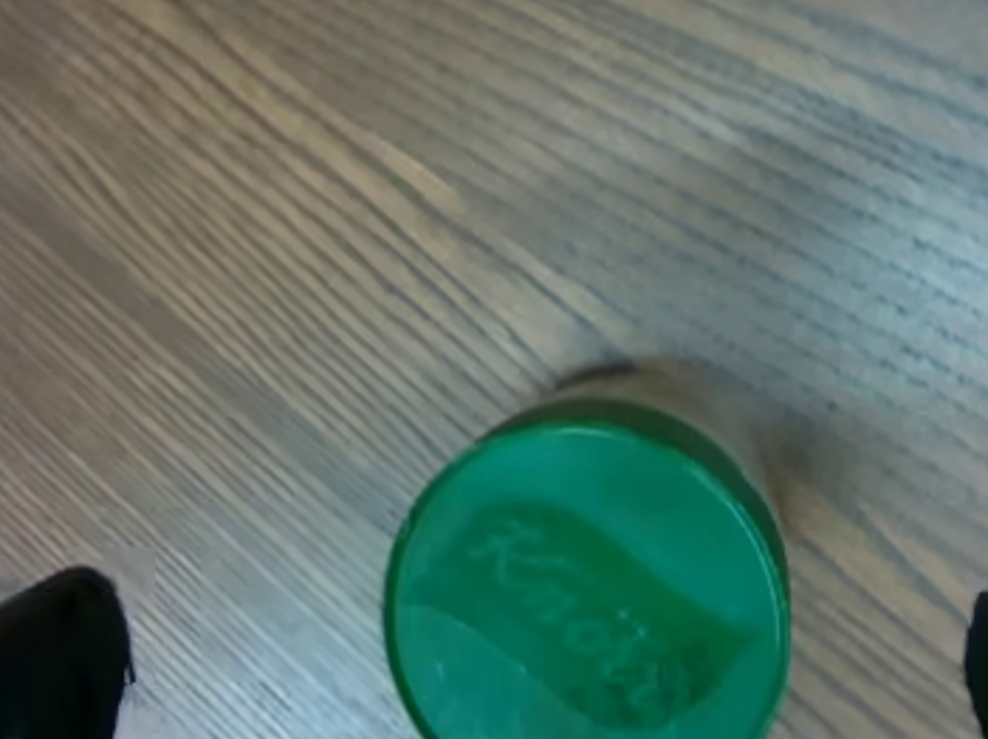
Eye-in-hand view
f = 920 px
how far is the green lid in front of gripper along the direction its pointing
1.5 inches
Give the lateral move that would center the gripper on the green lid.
right by 0.2 inches
